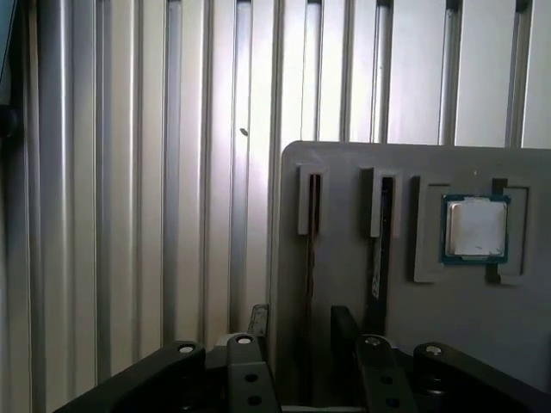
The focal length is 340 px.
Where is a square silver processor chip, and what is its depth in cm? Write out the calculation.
Pixel: (475, 219)
Edge pixels: (475, 259), (477, 197)
Span in pixels = √((477 − 475)² + (259 − 197)²) = 62 px
True span ≈ 3.3 cm
Depth = focal length × true span / span in pixels = 340 × 3.3 / 62 = 18.1 cm
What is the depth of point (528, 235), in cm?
18.2
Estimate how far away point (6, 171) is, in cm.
19.7
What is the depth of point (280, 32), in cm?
19.4
